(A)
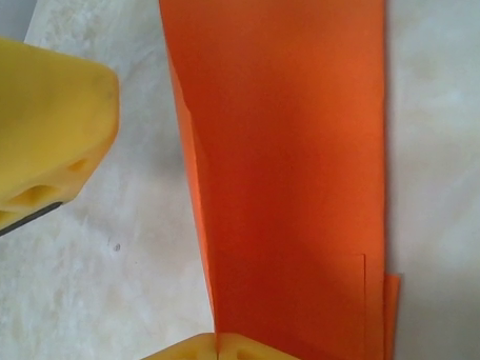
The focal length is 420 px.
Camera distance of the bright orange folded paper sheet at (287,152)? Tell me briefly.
115 millimetres from the camera.
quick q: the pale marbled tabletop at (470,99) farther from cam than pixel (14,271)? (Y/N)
N
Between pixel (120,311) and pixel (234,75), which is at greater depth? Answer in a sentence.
My answer is pixel (120,311).
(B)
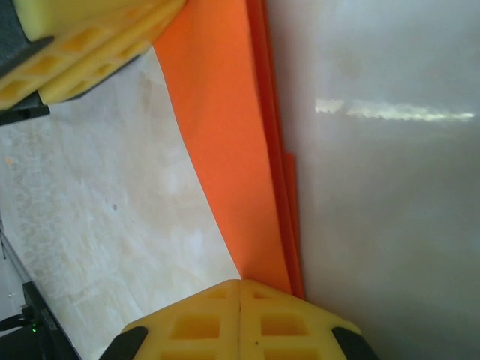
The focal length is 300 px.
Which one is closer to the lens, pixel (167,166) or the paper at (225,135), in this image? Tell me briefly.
the paper at (225,135)
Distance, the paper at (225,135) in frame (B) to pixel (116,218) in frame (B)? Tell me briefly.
Somewhere around 103 millimetres.
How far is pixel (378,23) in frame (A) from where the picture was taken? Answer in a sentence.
It's roughly 107 millimetres from the lens.
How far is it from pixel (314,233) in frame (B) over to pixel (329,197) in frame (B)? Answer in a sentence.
My estimate is 11 millimetres.
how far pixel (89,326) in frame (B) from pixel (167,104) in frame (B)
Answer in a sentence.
I'd say 207 millimetres.
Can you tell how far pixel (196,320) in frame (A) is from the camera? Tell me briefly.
127 millimetres, roughly.
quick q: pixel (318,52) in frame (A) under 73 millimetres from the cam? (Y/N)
N
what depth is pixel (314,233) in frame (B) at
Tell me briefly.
75 millimetres, roughly.
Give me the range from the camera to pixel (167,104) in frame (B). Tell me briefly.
Maybe 109 millimetres.
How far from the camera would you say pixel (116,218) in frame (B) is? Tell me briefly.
About 158 millimetres from the camera.
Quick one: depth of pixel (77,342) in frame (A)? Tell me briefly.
181 millimetres from the camera.
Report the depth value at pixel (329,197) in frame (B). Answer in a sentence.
I'd say 71 millimetres.
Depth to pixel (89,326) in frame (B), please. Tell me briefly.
Around 229 millimetres.
